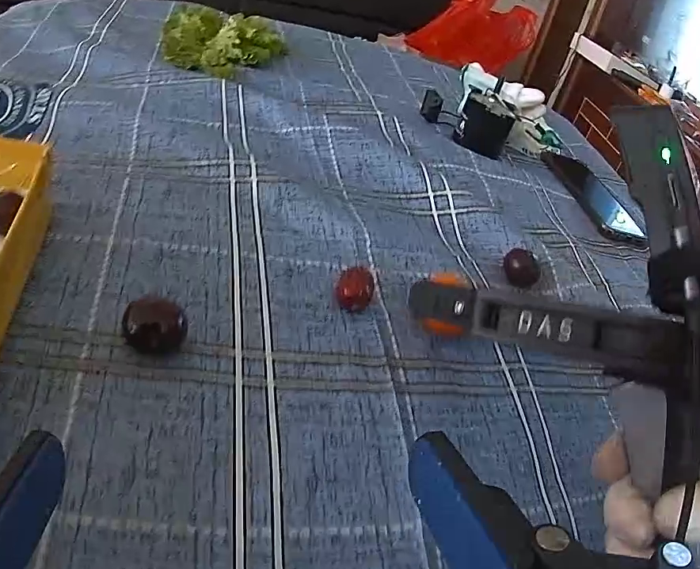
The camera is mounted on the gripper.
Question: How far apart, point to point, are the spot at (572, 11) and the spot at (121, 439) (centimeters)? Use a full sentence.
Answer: As the crow flies, the spot at (572, 11) to the spot at (121, 439) is 185.4 cm.

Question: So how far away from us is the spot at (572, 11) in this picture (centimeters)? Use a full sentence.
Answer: Relative to the camera, the spot at (572, 11) sits at a depth of 141.2 cm.

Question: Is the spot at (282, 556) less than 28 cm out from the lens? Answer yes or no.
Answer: Yes.

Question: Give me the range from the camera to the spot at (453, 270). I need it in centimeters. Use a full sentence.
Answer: In this image, the depth of the spot at (453, 270) is roughly 31.8 cm.

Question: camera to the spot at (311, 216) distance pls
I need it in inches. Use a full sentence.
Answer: The spot at (311, 216) has a depth from the camera of 12.2 in.

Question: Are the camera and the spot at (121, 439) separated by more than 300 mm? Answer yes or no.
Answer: No.

